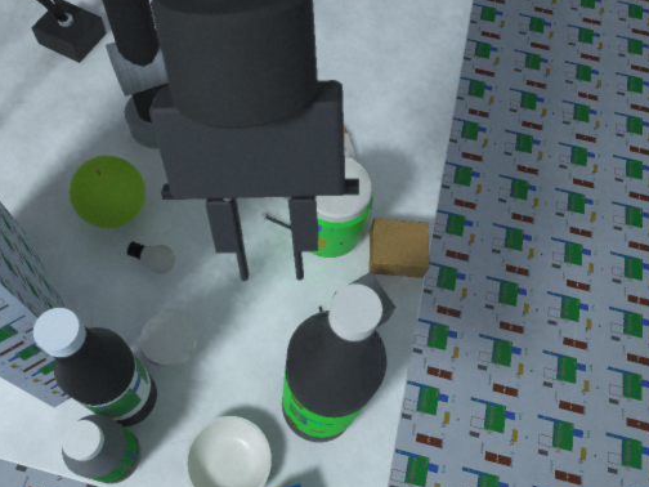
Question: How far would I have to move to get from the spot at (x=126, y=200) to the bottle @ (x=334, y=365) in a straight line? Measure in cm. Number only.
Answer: 34.3

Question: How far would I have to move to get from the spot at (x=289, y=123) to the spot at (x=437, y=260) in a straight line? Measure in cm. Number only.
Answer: 132.7

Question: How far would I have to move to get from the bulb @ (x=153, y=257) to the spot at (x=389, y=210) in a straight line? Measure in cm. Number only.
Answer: 27.9

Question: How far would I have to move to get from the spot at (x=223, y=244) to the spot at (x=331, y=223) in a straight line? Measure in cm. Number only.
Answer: 26.4

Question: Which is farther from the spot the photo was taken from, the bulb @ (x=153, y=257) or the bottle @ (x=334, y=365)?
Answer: bulb

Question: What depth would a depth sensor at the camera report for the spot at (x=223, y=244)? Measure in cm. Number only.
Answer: 37.0

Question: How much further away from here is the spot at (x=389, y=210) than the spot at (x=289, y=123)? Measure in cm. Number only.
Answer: 42.7

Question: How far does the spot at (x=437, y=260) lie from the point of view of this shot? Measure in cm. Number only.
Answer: 159.2

